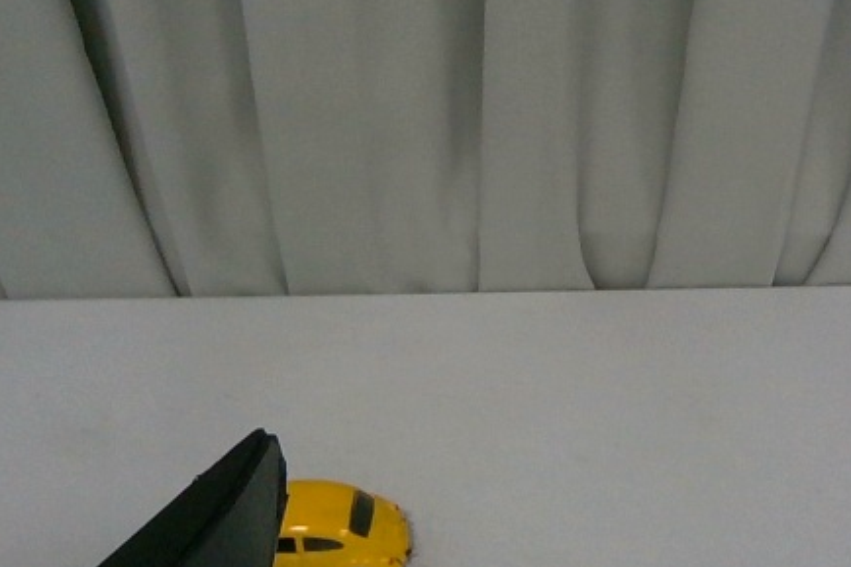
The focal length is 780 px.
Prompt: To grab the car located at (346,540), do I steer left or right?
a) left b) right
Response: a

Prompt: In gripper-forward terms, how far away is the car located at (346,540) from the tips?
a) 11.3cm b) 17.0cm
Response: b

